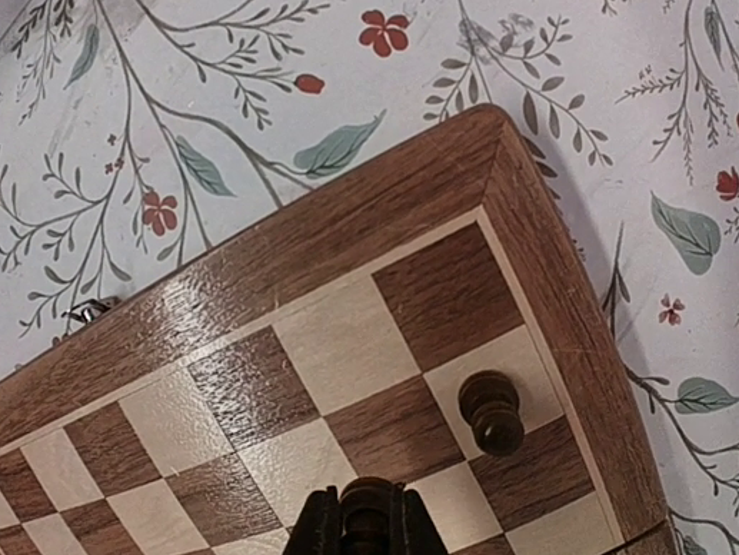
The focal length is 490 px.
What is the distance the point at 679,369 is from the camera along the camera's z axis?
0.481ft

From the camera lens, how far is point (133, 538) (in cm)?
14.6

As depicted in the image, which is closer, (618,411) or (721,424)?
(618,411)

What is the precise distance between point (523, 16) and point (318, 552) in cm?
15.5

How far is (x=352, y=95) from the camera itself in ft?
0.475

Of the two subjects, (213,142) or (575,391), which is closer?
(575,391)

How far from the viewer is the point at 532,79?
0.139 metres

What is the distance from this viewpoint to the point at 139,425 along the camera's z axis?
0.458ft

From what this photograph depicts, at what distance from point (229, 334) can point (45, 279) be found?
9.5 cm

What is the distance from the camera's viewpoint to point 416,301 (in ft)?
0.414

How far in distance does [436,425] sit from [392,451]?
1.5 centimetres

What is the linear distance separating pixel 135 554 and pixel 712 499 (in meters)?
0.227

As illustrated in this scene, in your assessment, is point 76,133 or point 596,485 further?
point 76,133

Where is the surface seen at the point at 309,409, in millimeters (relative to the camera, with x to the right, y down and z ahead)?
(-17, 37, 133)

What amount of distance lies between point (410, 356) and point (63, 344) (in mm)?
114

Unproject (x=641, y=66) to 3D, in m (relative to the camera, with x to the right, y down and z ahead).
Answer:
(0.091, -0.069, 0.135)

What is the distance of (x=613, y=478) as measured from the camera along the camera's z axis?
12.7 centimetres

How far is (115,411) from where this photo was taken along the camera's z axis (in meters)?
0.140

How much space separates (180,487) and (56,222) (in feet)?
0.356

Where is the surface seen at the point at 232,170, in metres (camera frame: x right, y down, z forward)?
(-0.044, -0.034, 0.151)

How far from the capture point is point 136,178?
0.507 feet
